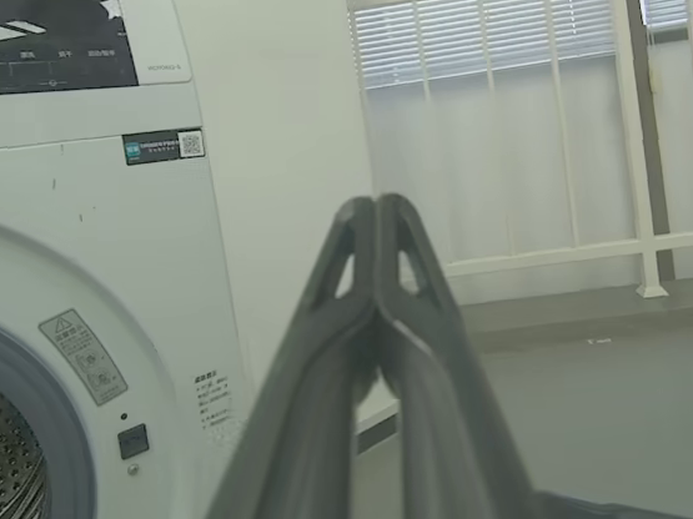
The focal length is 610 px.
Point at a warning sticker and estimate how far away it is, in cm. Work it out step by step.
Pixel: (65, 328)
Edge pixels: (56, 317), (116, 396)
Size in pixels = sqrt((116 - 56)**2 + (396 - 317)**2) = 99 px
True size ~ 7.9 cm
Depth = focal length * true size / size in pixels = 610 * 7.9 / 99 = 48.7 cm
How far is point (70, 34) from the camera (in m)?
0.467
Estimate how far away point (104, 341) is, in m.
0.479
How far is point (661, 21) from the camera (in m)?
1.715
